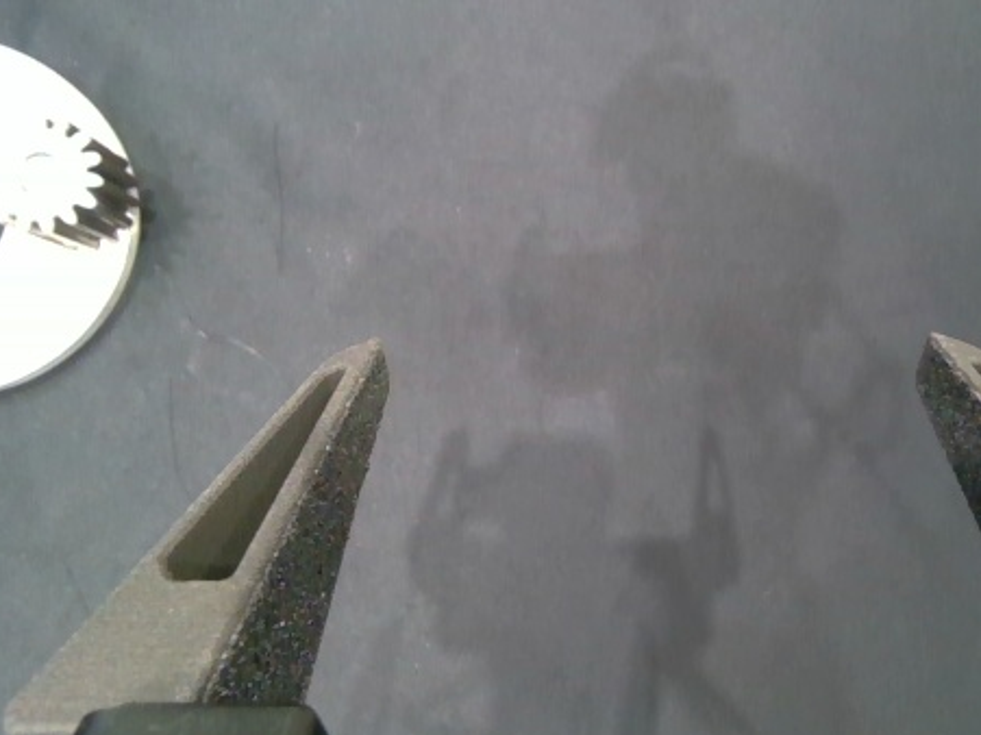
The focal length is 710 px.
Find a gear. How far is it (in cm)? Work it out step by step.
Position in the image: (66, 194)
Edge pixels: (14, 225), (118, 154)
Span in the image = sqrt((118 - 14)^2 + (225 - 154)^2) = 126 px
Real span ≈ 4.4 cm
Depth = focal length * real span / span in the image = 710 * 4.4 / 126 = 24.8 cm
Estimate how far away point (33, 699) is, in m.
0.06
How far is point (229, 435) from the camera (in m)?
0.28
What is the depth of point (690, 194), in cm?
29.7
